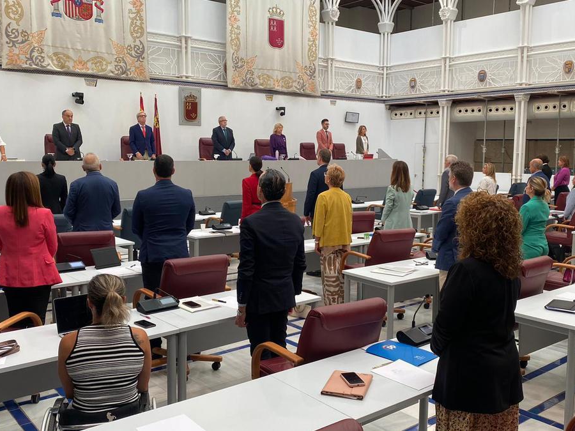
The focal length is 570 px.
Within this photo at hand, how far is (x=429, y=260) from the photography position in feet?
18.0

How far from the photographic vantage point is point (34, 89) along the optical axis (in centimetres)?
1174

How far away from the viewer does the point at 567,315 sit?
372 centimetres

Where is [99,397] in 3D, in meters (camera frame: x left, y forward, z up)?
(0.86, 2.63, -0.84)

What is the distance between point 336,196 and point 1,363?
3276 mm

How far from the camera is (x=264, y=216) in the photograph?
3.40 metres

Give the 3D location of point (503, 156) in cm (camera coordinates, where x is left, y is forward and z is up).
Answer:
(-672, 1751, 185)

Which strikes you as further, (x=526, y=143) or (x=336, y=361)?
(x=526, y=143)

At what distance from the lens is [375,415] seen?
7.70ft

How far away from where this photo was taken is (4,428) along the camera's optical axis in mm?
3659

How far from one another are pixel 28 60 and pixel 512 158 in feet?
47.0

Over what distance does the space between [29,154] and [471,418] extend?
37.7ft

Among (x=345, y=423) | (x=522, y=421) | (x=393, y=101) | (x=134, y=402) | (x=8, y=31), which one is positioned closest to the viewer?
(x=345, y=423)

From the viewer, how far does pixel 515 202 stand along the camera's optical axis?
10374 millimetres

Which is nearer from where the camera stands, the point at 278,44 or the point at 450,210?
the point at 450,210

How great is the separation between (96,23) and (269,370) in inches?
432

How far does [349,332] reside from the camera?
117 inches

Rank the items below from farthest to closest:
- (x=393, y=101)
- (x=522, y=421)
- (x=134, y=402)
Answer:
1. (x=393, y=101)
2. (x=522, y=421)
3. (x=134, y=402)

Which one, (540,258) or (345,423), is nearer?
(345,423)

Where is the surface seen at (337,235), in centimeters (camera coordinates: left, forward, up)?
(-48, 545, -19)

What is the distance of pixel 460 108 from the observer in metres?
16.8

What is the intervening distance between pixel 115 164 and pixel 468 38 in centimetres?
1072

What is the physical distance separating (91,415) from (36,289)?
1.73m
